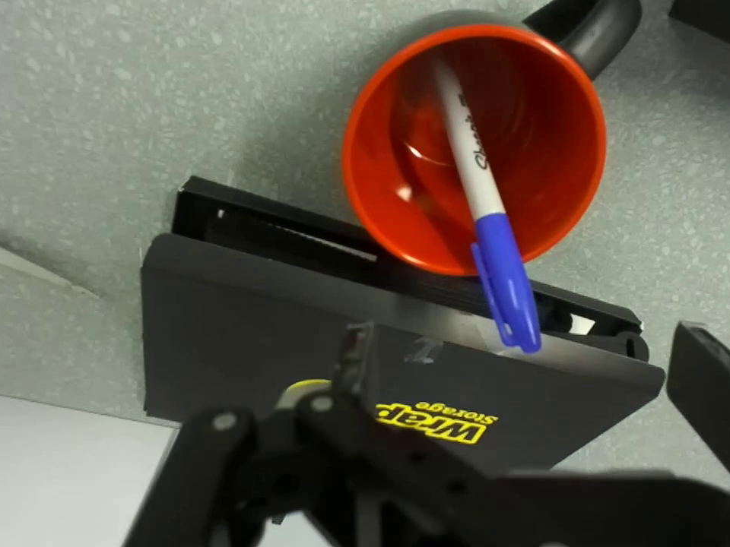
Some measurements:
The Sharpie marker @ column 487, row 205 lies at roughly 20.0 centimeters from the camera.
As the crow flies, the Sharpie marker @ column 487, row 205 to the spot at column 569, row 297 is 13.2 centimeters.
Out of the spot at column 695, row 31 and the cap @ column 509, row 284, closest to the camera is the cap @ column 509, row 284.
